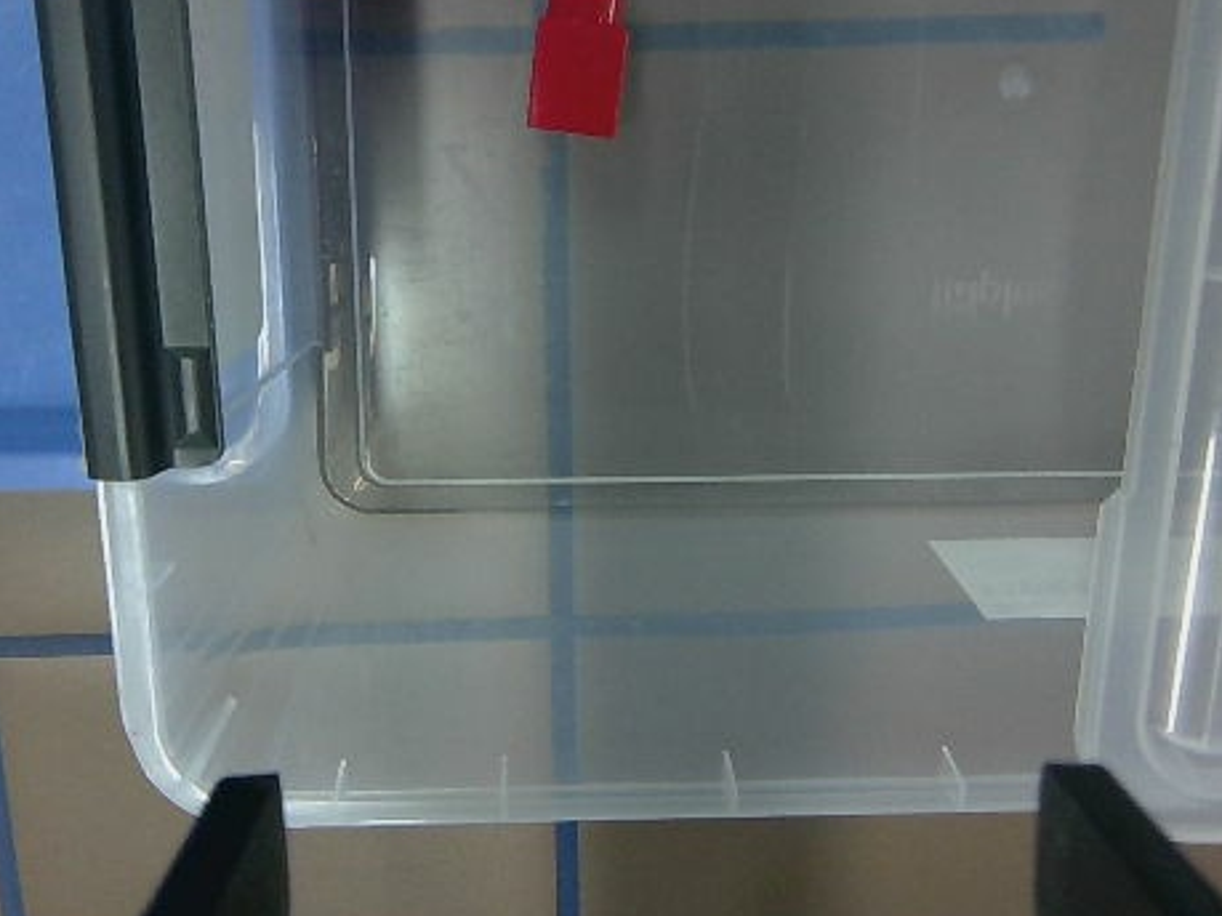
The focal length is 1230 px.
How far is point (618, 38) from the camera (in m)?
0.42
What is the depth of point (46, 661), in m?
0.51
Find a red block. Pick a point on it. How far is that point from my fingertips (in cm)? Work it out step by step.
Where the fingertips would meet: at (653, 796), depth ≈ 16.0 cm
Red block: at (584, 41), depth ≈ 41.7 cm
Forward = object depth − fingertip depth = 41.7 − 16.0 = 25.7 cm
Right of the fingertips ≈ -0.4 cm
Down from the fingertips ≈ -16.3 cm
Straight-line distance = √(forward² + right² + down²) = √(25.7² + (-0.4)² + (-16.3)²) = 30.4 cm
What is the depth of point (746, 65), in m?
0.46
